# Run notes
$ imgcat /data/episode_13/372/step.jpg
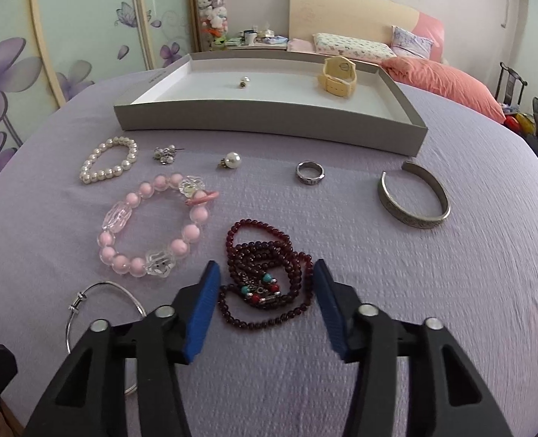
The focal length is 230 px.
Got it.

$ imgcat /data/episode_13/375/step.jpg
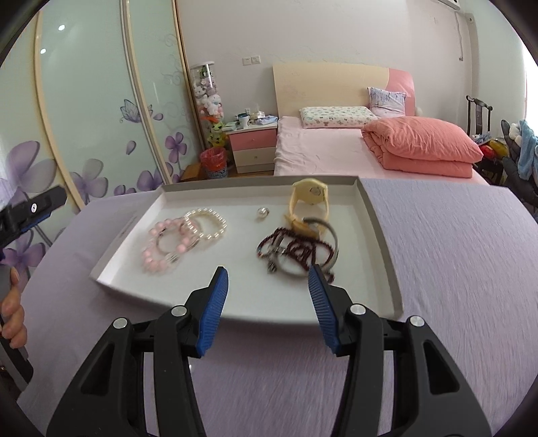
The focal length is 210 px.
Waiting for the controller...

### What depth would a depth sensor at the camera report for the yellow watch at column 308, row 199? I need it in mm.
271 mm

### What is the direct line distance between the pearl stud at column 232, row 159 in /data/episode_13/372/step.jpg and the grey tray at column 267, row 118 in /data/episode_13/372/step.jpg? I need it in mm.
52 mm

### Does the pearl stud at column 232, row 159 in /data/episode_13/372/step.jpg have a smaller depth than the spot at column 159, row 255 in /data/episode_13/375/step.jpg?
yes

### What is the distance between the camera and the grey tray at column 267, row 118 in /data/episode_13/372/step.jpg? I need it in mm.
186 mm

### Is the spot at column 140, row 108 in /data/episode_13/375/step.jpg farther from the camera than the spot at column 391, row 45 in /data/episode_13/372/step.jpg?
no

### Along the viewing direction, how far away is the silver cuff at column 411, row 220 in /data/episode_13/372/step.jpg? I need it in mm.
142 mm

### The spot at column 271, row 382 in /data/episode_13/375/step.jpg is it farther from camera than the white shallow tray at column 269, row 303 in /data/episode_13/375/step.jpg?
no

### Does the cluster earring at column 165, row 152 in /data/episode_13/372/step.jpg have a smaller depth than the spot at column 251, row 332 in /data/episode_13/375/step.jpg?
no

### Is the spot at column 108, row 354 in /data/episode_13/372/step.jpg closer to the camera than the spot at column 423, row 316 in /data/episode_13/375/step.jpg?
yes

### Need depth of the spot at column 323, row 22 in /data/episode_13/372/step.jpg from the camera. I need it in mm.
1398 mm

